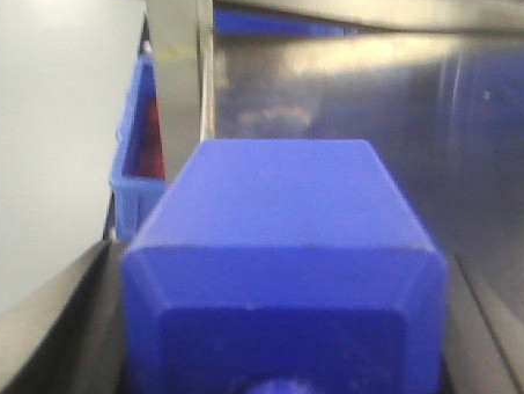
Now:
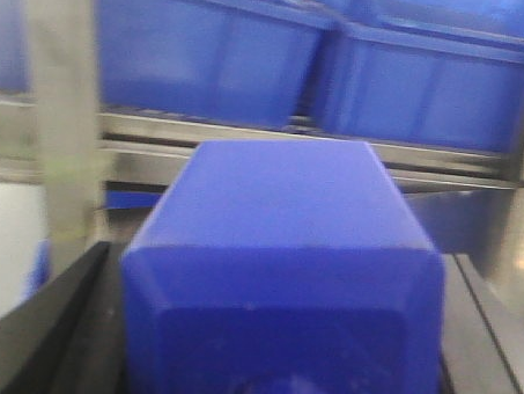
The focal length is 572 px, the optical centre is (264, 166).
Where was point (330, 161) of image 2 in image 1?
moved
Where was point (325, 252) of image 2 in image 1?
moved
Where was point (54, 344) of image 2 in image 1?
on the gripper
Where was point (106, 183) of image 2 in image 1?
[214, 0]
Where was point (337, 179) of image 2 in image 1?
moved
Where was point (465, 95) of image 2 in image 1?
out of view
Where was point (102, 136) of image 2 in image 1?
out of view
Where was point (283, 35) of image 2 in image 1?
out of view
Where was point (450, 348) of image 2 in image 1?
moved
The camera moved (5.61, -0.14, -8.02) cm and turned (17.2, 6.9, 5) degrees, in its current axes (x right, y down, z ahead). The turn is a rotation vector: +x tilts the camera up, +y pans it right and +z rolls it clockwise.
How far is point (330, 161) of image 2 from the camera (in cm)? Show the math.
In image 1: it moved, so can't triangulate
Estimated depth ~ 11.5 cm
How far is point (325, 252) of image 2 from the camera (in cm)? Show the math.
In image 1: it moved, so can't triangulate
Estimated depth ~ 7.5 cm
